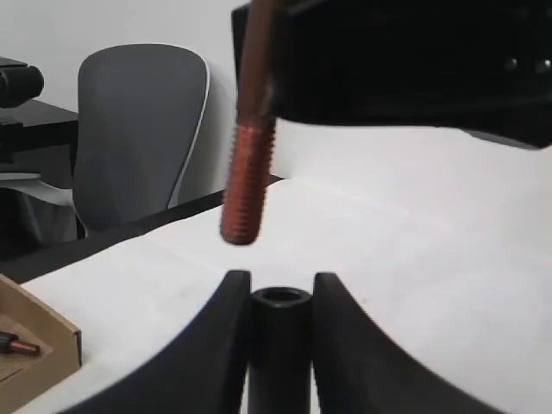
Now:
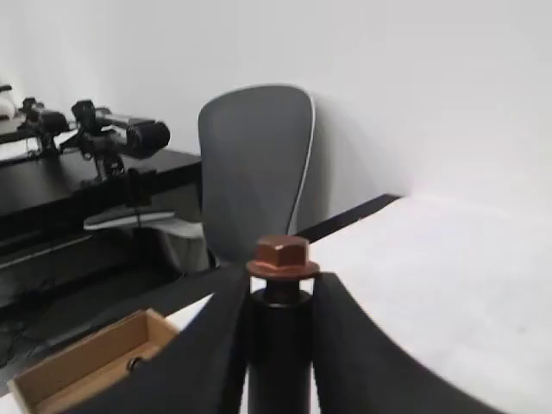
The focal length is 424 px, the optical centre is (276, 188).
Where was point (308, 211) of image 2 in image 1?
[191, 184]
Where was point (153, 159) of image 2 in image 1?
[21, 111]
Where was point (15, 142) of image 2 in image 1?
out of view
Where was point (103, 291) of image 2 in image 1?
out of view
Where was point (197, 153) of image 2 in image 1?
[74, 110]
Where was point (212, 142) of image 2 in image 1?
[92, 101]
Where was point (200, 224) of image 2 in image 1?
[70, 191]
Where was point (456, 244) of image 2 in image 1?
[326, 224]
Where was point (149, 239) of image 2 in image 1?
[7, 202]
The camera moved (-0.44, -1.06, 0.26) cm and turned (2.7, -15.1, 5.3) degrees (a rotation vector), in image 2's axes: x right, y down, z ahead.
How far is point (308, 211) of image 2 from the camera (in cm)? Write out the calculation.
Match in image 1: (191, 184)
Lens distortion: small
Without the rotation = (191, 184) rotated by (-2.7, 15.1, -5.3) degrees = (305, 207)
Shift in y = 207 − 211 = -4 px, too small to triangulate
Depth ≈ 117.1 cm
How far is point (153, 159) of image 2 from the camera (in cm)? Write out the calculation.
Match in image 1: (21, 111)
Lens distortion: small
Without the rotation = (21, 111) rotated by (-2.7, 15.1, -5.3) degrees = (152, 155)
Shift in y = 155 − 159 = -4 px, too small to triangulate
Depth ≈ 155.5 cm
